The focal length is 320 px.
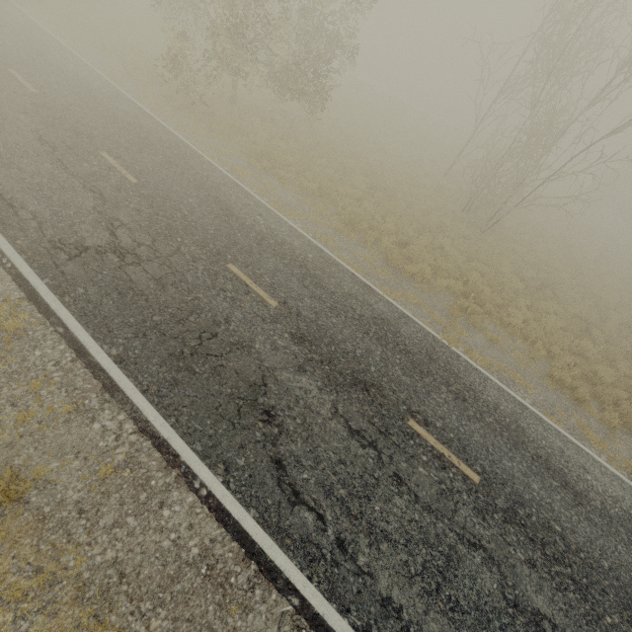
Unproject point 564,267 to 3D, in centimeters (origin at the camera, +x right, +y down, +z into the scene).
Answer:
(1470, -289, 1870)

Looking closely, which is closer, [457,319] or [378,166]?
[457,319]

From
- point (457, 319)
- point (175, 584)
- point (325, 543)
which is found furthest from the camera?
point (457, 319)

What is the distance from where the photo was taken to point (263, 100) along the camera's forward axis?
20344 millimetres

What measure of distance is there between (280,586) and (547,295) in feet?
54.2

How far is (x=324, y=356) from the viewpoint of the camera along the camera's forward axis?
7.32m

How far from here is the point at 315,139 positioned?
1869cm

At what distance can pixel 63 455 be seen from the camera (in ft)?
15.2

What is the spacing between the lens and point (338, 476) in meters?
5.60

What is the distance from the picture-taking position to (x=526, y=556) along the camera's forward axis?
5.79m

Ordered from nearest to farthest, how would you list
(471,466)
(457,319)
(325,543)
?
(325,543)
(471,466)
(457,319)

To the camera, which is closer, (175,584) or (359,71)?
(175,584)

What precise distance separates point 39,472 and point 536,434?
10.3 meters

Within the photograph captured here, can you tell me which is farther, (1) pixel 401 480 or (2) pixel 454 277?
(2) pixel 454 277

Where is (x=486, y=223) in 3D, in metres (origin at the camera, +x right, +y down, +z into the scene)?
(9.91, -5.37, 18.39)

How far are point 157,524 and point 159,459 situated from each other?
887 millimetres

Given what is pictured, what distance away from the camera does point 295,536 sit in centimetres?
481

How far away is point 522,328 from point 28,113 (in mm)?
18504

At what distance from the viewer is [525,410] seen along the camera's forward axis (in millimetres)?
8766

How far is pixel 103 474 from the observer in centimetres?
460

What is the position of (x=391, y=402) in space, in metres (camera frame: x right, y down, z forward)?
(1.70, 1.94, 7.11)

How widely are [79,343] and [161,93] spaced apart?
14785 millimetres
